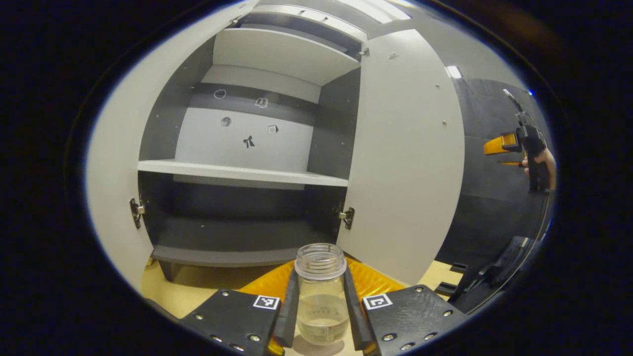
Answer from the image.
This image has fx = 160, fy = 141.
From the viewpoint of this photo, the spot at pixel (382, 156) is 12.3 inches away.
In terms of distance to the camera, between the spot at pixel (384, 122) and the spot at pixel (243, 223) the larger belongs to the spot at pixel (243, 223).
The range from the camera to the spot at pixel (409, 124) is 10.0 inches.
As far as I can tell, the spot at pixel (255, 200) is 21.4 inches from the camera.
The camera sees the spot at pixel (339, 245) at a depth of 15.4 inches.
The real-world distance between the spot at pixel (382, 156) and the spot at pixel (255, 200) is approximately 17.7 inches.
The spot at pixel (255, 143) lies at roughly 20.7 inches from the camera.
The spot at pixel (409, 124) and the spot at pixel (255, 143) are 19.2 inches apart.
